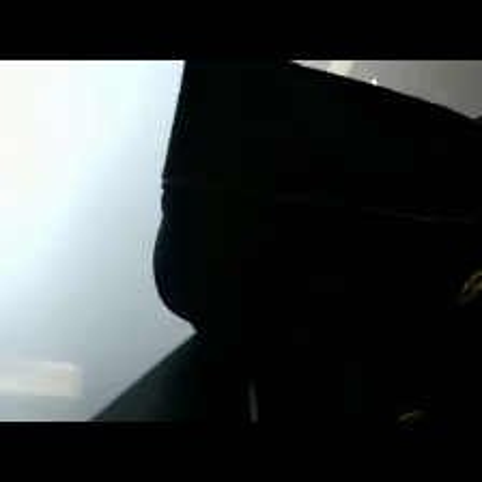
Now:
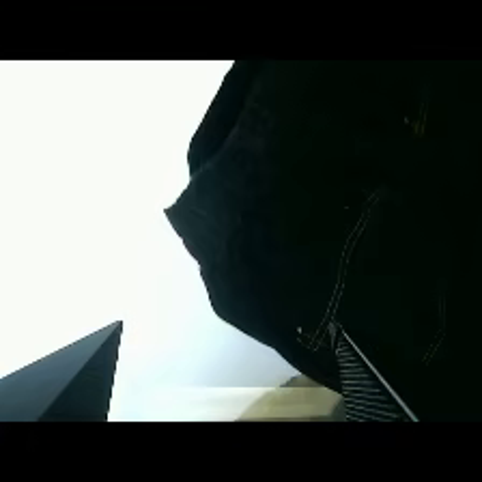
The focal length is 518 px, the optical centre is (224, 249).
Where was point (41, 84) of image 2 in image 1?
out of view
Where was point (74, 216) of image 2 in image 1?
out of view
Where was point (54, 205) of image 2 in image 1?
out of view
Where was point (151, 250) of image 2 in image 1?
out of view
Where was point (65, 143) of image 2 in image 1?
out of view
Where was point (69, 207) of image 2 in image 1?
out of view
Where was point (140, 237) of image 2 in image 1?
out of view
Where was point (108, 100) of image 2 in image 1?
out of view
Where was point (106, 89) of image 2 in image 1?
out of view
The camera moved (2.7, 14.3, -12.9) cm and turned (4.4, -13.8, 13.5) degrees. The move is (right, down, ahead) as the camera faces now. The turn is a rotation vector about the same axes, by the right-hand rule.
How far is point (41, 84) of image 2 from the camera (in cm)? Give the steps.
In image 1: out of view, so can't triangulate
Depth by eye ≈ 26.6 cm
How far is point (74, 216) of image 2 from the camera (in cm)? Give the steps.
In image 1: out of view, so can't triangulate
Depth by eye ≈ 27.7 cm
